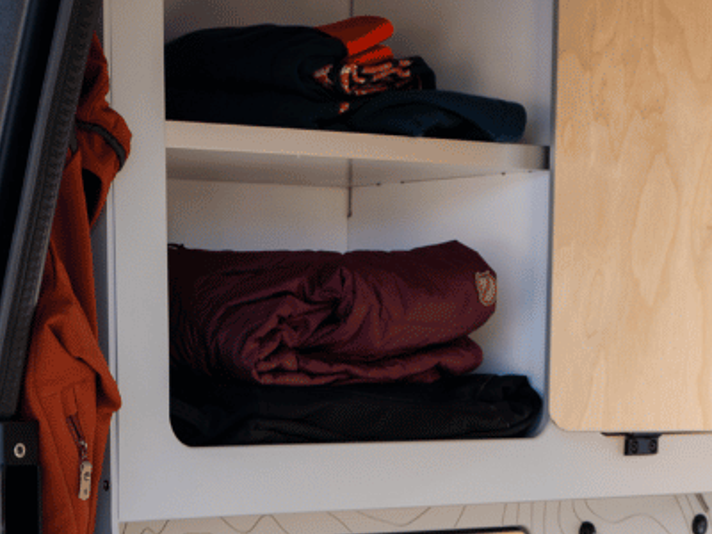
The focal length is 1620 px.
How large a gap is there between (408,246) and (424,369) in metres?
0.39

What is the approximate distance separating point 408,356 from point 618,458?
1.23 ft

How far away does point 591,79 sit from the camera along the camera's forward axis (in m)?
2.54

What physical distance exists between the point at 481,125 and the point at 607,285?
31 cm

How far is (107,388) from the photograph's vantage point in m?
1.87

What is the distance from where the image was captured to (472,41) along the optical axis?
273 centimetres

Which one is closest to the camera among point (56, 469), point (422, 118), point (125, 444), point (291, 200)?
point (56, 469)

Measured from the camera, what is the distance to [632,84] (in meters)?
2.52

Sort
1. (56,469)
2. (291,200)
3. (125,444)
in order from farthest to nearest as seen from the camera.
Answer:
(291,200) > (125,444) > (56,469)

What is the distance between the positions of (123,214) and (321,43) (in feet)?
1.65

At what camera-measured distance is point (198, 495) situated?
2175 millimetres

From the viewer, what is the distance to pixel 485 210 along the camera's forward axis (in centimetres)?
270

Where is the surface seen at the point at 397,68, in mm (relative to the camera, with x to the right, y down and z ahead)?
(64, -311, 2570)

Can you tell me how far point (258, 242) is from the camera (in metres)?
2.92

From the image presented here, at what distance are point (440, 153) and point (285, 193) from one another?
0.57m

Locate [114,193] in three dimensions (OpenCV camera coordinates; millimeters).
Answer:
(-309, -95, 2067)

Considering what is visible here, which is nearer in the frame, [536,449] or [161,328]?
[161,328]

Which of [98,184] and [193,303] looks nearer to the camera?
[98,184]

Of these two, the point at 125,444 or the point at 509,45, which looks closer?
the point at 125,444

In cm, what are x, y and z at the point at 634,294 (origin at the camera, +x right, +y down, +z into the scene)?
(42, 4, 251)

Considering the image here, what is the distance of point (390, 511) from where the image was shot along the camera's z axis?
8.01ft

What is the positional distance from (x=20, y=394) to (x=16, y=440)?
0.09 metres

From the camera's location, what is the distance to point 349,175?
9.60 feet
